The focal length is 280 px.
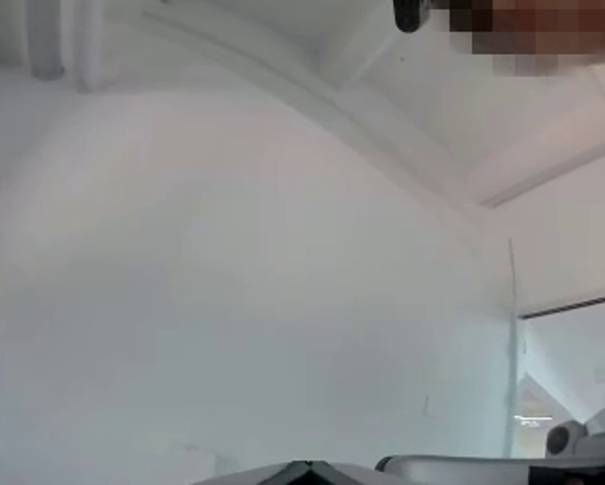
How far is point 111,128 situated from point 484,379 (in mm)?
1994

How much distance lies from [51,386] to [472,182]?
2760mm

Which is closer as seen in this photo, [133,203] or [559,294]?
[133,203]

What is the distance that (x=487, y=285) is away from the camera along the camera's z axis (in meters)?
1.592

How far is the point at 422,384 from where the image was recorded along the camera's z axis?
1030 millimetres

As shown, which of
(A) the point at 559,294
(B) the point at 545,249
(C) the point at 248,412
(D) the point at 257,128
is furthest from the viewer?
(B) the point at 545,249

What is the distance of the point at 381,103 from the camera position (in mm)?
1978

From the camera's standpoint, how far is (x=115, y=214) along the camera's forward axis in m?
0.775

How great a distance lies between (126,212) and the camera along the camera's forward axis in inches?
31.24

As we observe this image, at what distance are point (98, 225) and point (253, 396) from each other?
2.236 feet

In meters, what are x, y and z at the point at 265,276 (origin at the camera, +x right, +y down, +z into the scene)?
(-0.123, 0.108, 0.922)

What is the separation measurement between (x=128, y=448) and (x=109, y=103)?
1.128m

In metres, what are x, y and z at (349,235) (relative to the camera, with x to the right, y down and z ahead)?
(0.193, -0.034, 1.181)

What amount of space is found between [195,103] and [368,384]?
127.7 centimetres

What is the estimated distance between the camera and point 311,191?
118.2 cm

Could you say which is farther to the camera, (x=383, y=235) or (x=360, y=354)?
(x=383, y=235)

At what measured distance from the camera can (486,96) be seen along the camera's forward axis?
1730 millimetres

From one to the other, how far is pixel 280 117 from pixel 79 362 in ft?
3.988

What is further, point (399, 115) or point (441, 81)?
point (399, 115)

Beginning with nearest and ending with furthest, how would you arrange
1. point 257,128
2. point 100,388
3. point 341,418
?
point 100,388, point 341,418, point 257,128

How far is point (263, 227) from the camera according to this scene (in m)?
0.998

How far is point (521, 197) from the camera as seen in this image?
207.7 cm

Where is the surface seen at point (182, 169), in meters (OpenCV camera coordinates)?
(-0.400, -0.259, 0.944)
